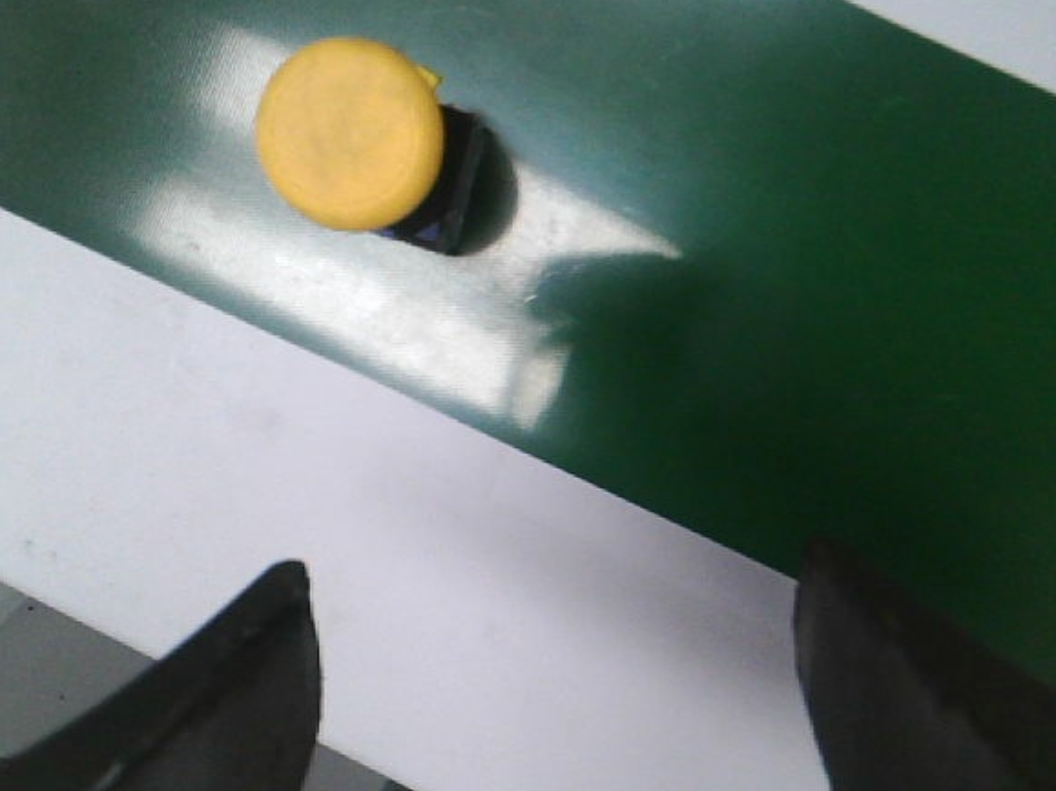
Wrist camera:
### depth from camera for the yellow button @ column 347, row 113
0.170 meters

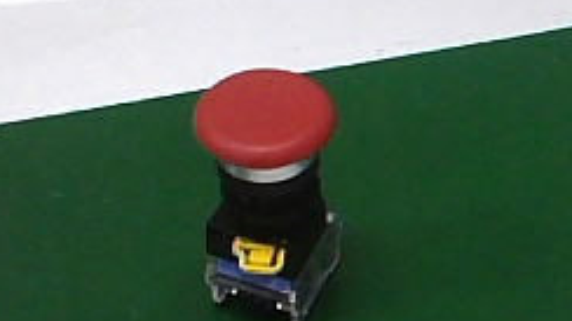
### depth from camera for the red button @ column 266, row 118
0.305 meters

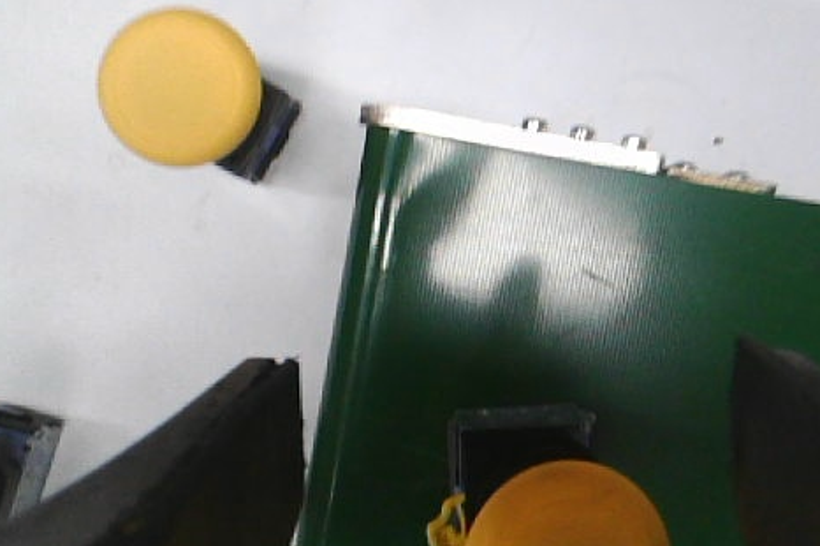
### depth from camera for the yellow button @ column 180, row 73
0.212 meters

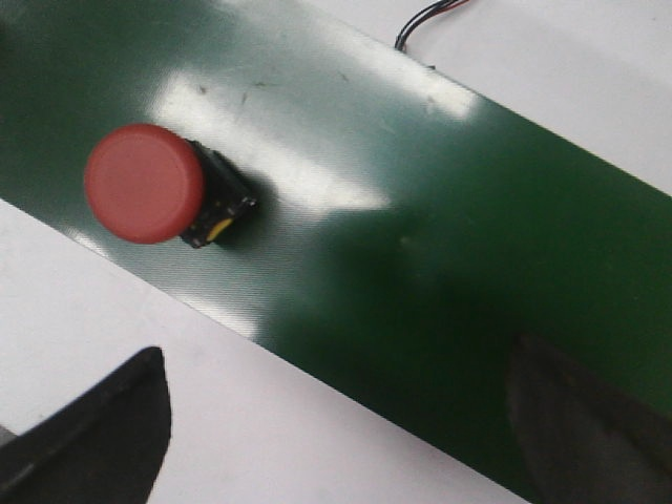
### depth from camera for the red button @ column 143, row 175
0.166 meters

